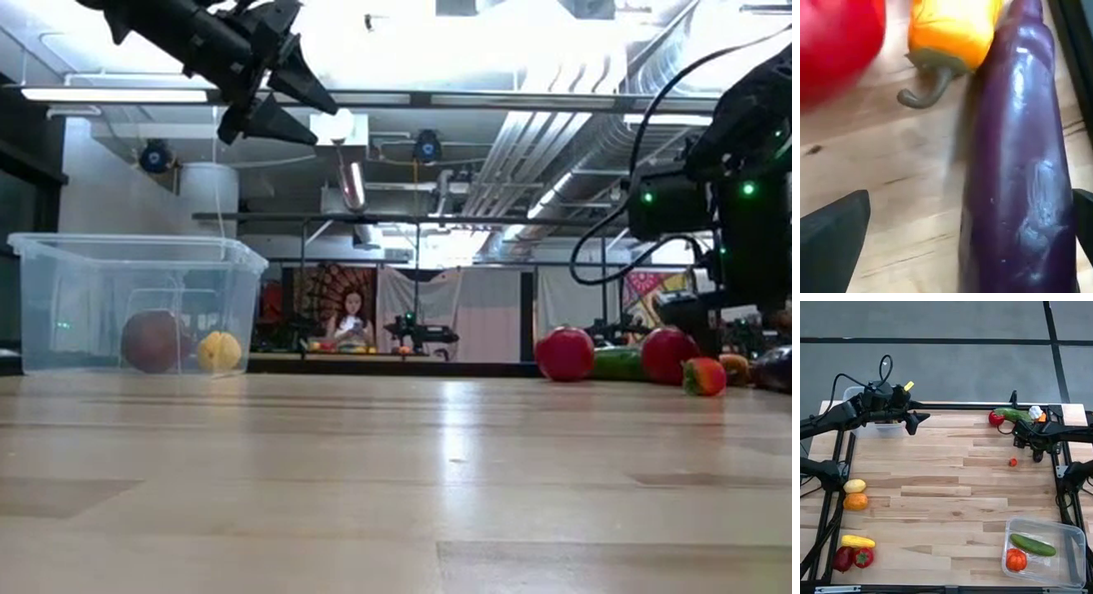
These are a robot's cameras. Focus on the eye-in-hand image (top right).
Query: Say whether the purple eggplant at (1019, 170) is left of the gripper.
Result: No.
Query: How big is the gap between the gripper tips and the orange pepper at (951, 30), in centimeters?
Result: 6 cm from the fingertips.
